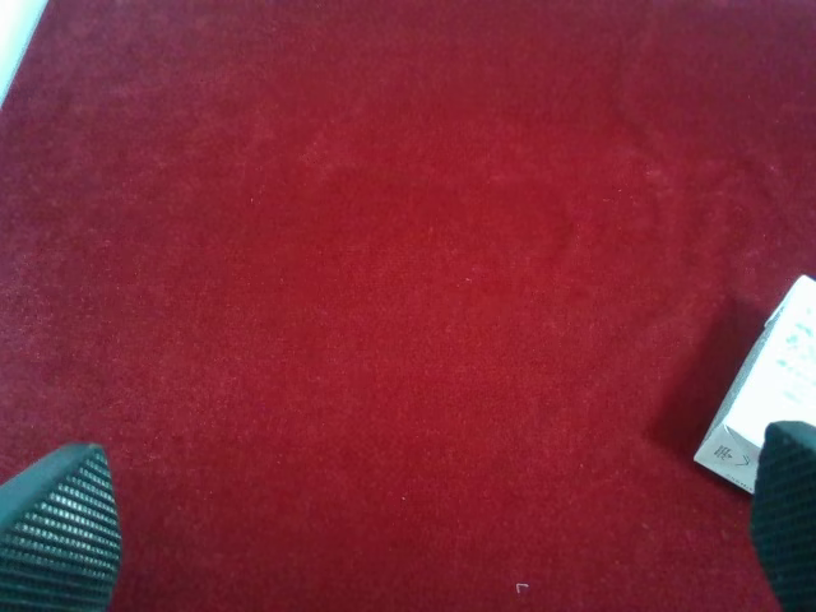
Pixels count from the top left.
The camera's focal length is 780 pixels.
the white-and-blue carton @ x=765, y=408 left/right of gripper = right
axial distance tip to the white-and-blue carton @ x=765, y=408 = 8.4 in
